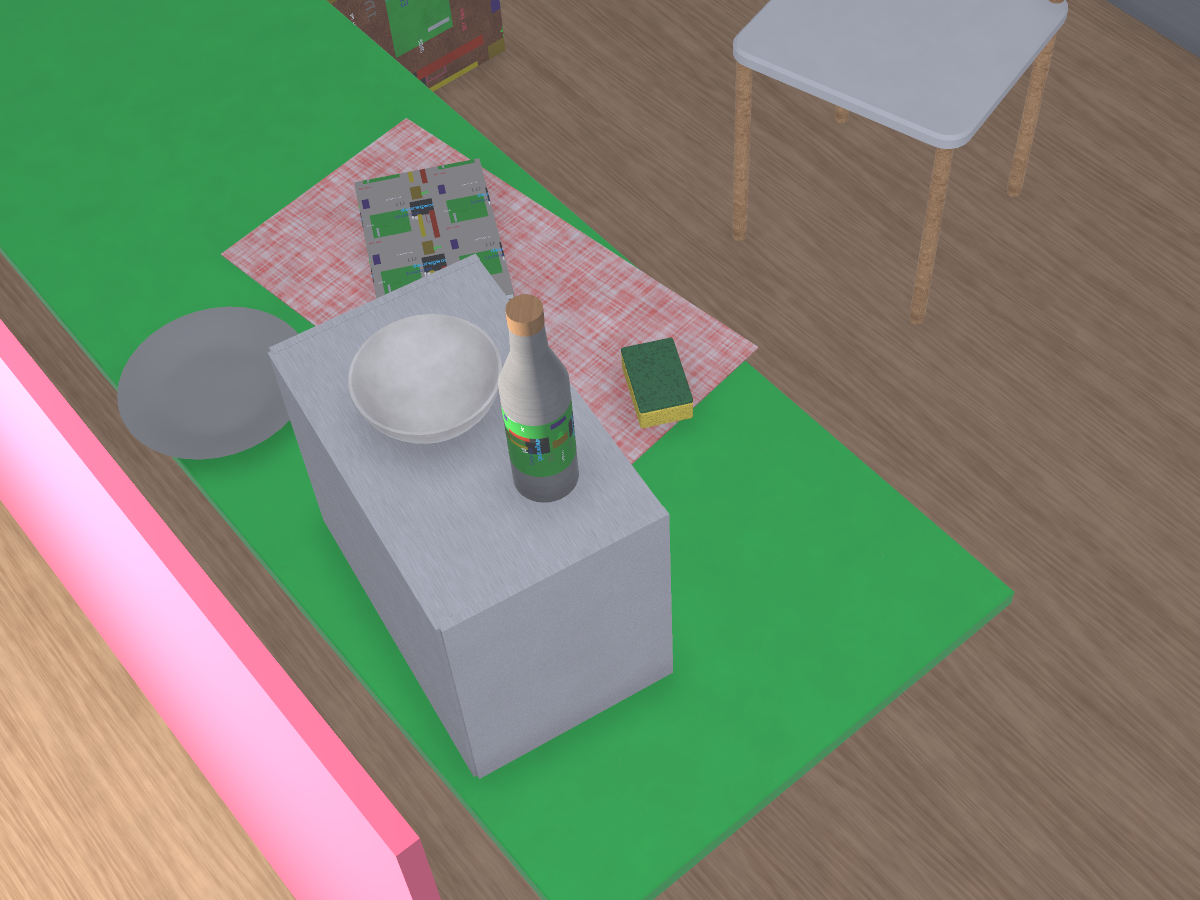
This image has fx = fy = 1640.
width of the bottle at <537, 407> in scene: 6 cm.
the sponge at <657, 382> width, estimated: 7 cm.
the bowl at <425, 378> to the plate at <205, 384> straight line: 50 cm.
